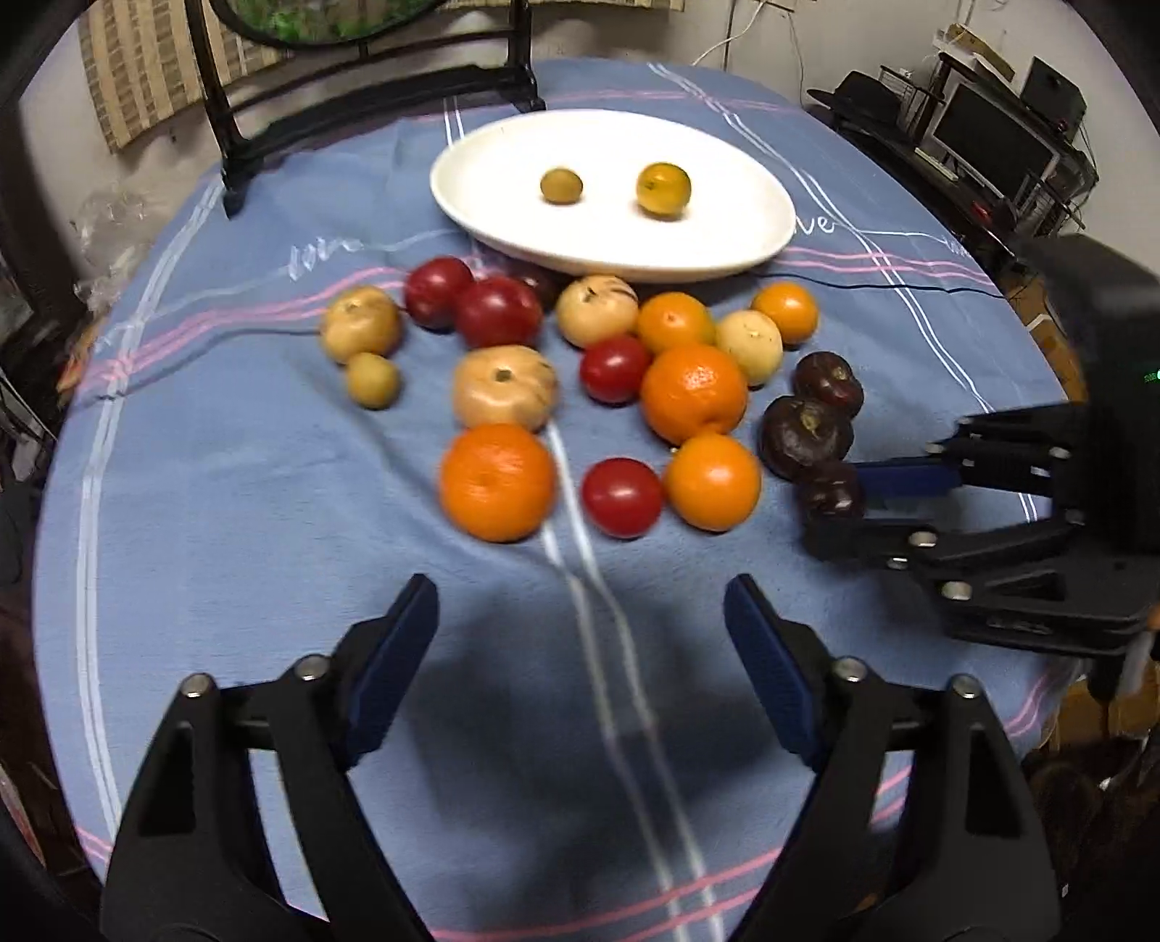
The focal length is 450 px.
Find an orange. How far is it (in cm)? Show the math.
Position in the image: (497, 475)
Endpoints: (497, 424), (497, 542)
Size in the image = 542 - 424 = 118 px
Actual size ~ 4.4 cm
Depth = focal length * actual size / size in the image = 450 * 4.4 / 118 = 16.8 cm
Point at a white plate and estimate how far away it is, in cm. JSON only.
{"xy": [734, 224], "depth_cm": 27.6}
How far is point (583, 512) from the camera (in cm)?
18.1
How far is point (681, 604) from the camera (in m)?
0.163
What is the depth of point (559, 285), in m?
0.227
